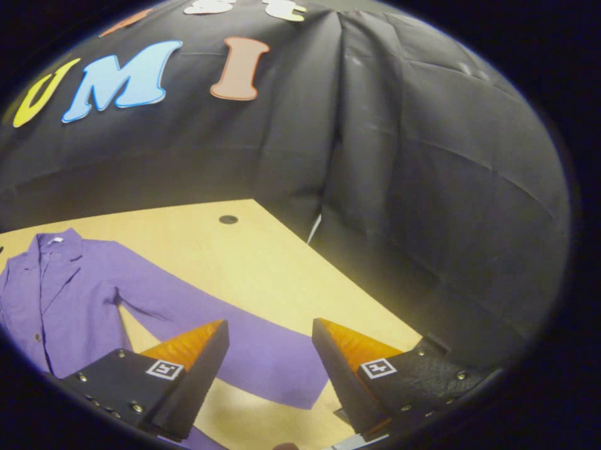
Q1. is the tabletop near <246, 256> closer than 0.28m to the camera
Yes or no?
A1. No.

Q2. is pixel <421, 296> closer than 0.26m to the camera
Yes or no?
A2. No.

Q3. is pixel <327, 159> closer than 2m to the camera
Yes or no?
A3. Yes.

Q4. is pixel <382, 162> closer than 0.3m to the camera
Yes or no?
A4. No.

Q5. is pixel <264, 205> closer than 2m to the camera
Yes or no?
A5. Yes.

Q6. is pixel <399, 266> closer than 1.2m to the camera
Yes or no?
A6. Yes.

